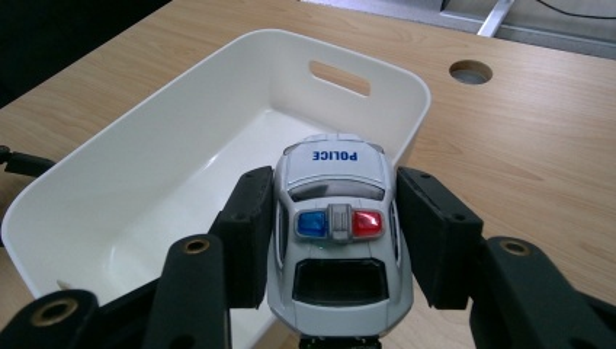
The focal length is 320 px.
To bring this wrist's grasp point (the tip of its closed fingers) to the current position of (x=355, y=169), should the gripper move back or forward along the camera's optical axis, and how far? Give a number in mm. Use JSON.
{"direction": "back", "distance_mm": 18}

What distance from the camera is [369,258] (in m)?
0.083

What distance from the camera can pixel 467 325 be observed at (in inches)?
8.80

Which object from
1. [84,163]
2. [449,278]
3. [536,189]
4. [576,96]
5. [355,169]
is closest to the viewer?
[449,278]

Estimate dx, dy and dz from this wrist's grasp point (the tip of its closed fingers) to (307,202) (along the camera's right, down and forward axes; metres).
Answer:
(-0.009, -0.001, -0.024)

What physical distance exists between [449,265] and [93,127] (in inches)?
17.66

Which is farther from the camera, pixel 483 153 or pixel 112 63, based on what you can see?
pixel 112 63

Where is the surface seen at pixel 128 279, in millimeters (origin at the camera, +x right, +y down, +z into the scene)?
(-153, 90, 269)

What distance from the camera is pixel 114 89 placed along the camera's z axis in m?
0.439

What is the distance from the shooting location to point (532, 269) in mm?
61

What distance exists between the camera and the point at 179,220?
0.299 meters

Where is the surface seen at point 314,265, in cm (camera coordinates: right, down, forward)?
(0.2, 2.4, 8.4)

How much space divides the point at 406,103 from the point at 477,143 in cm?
10.6

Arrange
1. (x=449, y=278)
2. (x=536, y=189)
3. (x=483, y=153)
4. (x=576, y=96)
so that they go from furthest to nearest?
(x=576, y=96) > (x=483, y=153) > (x=536, y=189) > (x=449, y=278)

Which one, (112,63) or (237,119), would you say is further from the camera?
(112,63)

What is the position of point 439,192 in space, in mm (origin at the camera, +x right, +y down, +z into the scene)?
(36, 5, 84)

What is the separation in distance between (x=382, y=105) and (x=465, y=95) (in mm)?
137

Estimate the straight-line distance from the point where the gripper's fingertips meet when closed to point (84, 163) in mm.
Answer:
223

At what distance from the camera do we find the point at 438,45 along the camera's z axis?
1.375 ft

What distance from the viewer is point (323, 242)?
85 millimetres

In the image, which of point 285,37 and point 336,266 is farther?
point 285,37

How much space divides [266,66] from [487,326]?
318 mm

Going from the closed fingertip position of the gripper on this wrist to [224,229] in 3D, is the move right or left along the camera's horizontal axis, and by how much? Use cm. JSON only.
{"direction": "left", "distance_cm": 2.8}

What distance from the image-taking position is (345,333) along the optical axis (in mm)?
78

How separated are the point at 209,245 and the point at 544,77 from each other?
0.436 m

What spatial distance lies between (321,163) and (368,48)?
15.17 inches

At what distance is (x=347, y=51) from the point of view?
273 mm
